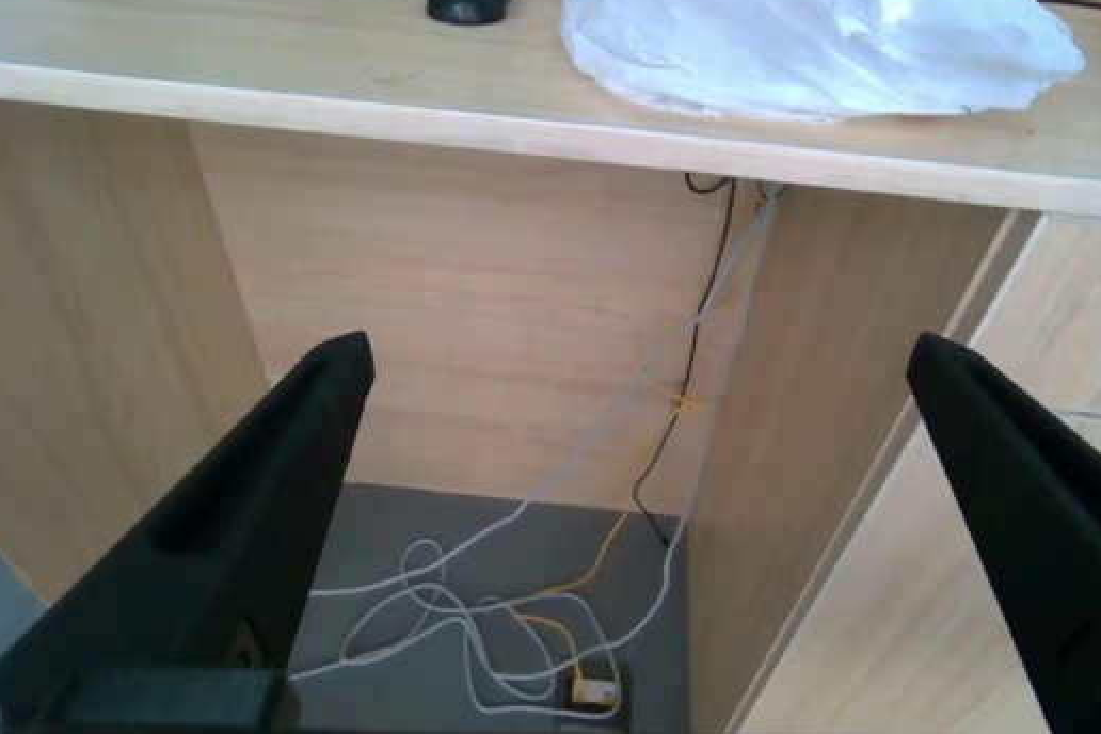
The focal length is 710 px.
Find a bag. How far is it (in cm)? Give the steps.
Pixel: (805, 52)
Endpoints: (570, 53), (1080, 53)
Size in the image = 1080 - 570 = 510 px
Actual size ≈ 23.9 cm
Distance from the camera = focal length × actual size / size in the image = 710 × 23.9 / 510 = 33.3 cm
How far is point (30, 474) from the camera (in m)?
0.699
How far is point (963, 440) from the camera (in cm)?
11.9
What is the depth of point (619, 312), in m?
0.992
